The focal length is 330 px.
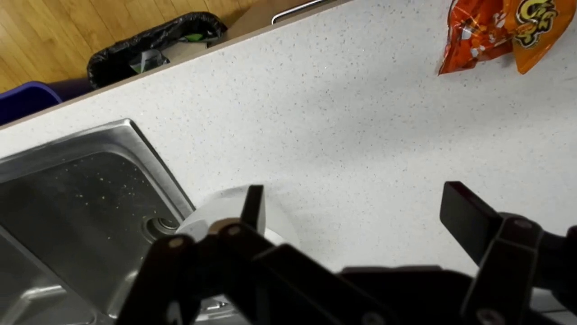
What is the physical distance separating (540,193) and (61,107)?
2.282 ft

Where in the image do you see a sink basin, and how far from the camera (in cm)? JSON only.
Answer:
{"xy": [54, 216], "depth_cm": 73.4}

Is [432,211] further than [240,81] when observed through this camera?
Yes

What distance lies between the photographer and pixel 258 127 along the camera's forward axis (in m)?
0.46

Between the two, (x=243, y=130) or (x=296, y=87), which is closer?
(x=296, y=87)

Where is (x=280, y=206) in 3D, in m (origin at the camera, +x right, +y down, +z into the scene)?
(-0.018, 0.077, 0.533)

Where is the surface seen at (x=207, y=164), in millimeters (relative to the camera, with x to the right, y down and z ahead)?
(-128, 9, 500)

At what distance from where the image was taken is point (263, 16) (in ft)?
2.76

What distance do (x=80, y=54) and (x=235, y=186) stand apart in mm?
1248

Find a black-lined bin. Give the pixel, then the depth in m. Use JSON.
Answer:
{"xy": [194, 23], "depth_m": 0.777}

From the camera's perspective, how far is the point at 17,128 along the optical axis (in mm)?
498

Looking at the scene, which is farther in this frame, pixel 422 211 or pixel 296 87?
pixel 422 211

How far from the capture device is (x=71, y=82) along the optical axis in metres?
0.98

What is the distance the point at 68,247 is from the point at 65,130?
393mm

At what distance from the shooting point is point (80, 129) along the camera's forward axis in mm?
487

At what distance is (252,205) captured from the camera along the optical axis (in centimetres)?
13.8

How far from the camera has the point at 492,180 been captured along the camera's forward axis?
465mm

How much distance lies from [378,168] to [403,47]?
170mm

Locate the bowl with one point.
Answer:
[207,218]

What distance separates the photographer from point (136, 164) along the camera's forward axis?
1.688ft
